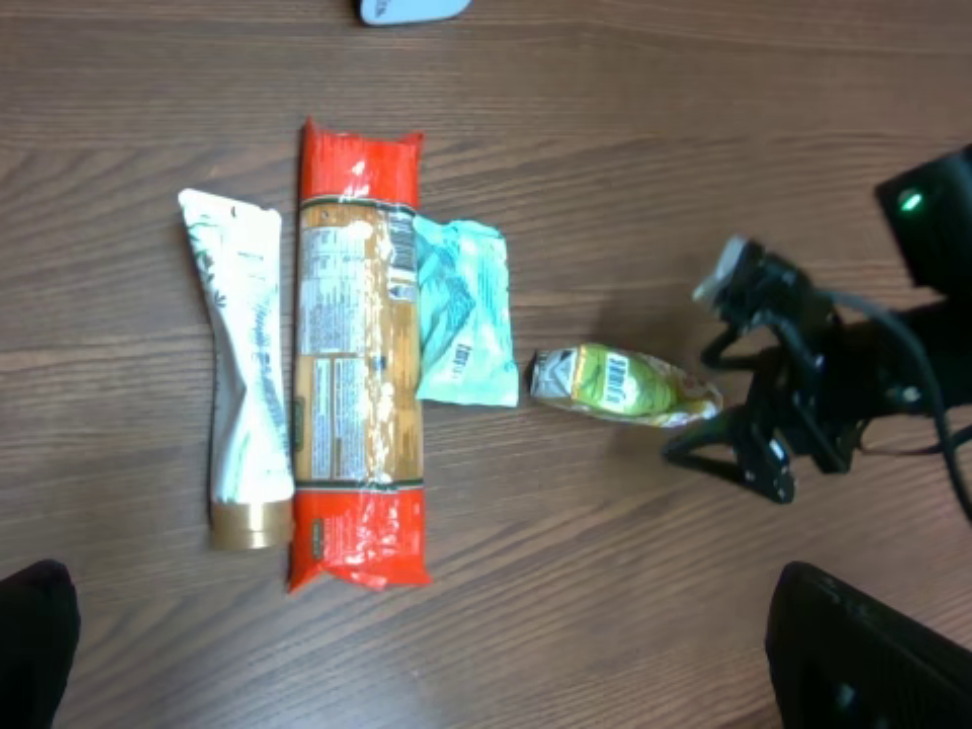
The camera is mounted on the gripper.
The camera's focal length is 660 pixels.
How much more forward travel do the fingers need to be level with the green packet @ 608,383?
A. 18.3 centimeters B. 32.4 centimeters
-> B
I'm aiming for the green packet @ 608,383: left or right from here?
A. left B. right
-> B
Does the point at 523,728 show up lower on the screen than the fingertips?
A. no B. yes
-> B
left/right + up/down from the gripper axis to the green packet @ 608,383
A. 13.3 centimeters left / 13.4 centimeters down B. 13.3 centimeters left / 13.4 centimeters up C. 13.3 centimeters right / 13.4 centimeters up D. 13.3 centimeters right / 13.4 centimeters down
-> D
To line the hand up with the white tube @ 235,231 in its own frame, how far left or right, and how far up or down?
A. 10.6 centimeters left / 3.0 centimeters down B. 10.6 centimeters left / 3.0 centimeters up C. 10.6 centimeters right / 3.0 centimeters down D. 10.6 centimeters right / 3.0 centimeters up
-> A
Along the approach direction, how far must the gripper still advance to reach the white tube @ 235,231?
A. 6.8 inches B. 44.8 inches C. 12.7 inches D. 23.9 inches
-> C
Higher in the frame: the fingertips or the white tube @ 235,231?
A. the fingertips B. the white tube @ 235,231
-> B
